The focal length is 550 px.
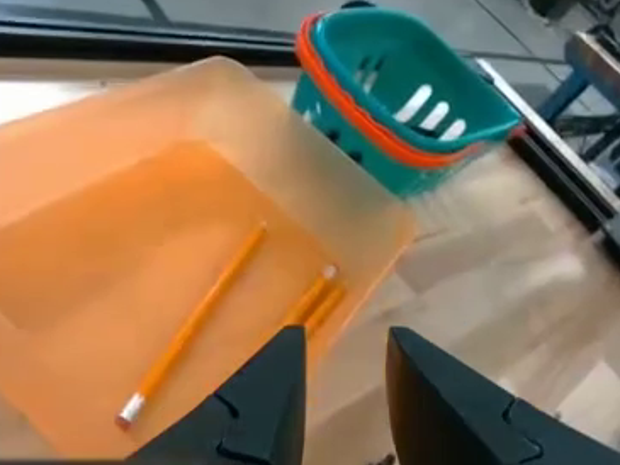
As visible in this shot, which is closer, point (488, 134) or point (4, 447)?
point (4, 447)

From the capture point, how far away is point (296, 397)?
0.08 metres

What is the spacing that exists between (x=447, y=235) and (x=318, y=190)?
17.3 cm

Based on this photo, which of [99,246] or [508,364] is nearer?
[99,246]

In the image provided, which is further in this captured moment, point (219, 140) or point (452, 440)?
point (219, 140)

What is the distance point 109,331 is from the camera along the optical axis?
0.29 meters

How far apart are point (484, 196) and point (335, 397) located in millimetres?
362

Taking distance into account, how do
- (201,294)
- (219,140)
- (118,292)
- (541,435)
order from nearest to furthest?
(541,435) < (118,292) < (201,294) < (219,140)

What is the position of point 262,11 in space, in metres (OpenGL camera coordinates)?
(-0.234, 1.082, -2.738)

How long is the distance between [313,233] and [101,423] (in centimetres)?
21.2

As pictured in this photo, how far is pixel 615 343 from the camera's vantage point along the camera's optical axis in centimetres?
54.3

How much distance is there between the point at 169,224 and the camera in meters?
0.36

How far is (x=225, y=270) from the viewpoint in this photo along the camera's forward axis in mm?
352

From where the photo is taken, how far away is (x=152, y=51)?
46.1 centimetres

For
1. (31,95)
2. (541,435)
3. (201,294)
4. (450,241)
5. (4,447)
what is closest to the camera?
(541,435)

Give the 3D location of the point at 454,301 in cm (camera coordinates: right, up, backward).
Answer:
(12.1, -5.8, -45.9)

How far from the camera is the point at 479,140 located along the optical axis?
44.1 centimetres

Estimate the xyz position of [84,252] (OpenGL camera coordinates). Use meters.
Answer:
(-0.129, -0.011, -0.312)

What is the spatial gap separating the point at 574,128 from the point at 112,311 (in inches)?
82.13

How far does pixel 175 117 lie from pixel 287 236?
0.12 metres

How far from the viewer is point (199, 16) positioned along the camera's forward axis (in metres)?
2.40

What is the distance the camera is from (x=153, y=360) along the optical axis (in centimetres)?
29.1

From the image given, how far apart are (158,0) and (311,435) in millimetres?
2374
